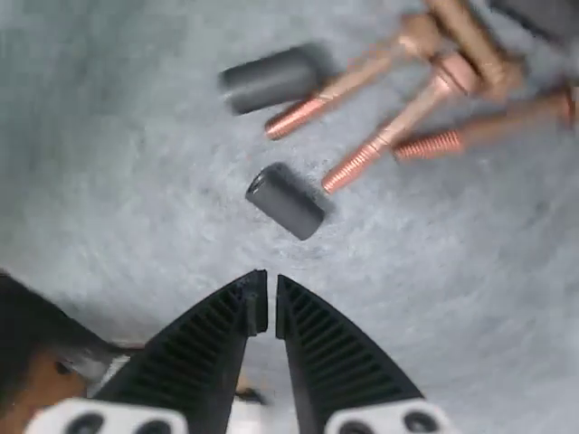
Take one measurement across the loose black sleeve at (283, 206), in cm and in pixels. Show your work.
True span ≈ 1.9 cm
Opposite edges: (271, 218), (301, 189)
Span in pixels = √((301 − 271)² + (218 − 189)²) = 42 px
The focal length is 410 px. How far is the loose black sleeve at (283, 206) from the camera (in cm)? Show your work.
Depth = focal length × true span / span in pixels = 410 × 1.9 / 42 = 18.5 cm
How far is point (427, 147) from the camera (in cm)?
17.1
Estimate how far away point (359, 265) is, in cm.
21.4
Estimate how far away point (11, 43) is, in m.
0.163
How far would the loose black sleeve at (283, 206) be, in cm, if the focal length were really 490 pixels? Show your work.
Depth = focal length × true span / span in pixels = 490 × 1.9 / 42 = 22.2 cm
